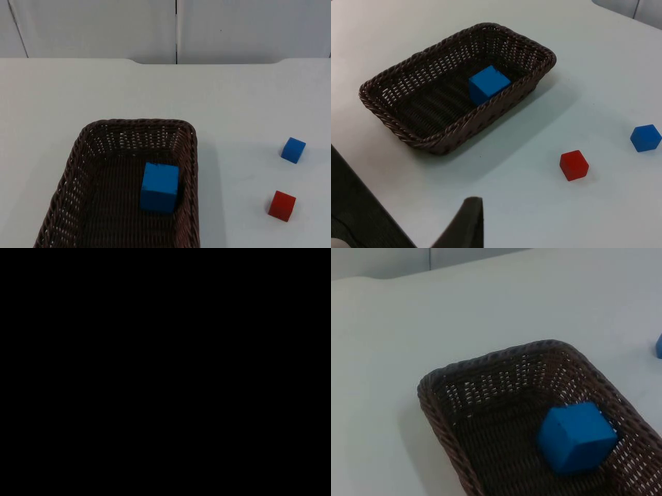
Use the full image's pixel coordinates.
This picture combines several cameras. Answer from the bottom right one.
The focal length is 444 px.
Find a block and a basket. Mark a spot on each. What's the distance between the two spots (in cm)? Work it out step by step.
Block: at (576, 436), depth ≈ 43.1 cm
Basket: at (448, 444), depth ≈ 42.4 cm
Offset across the image ≈ 12.4 cm
Depth offset = 43.1 − 42.4 = 0.7 cm
Distance = √(offset across the image² + depth offset²) = √(12.4² + 0.7²) = 12.4 cm
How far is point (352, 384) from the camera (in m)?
0.571
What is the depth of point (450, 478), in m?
0.474
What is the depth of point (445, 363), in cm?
59.9
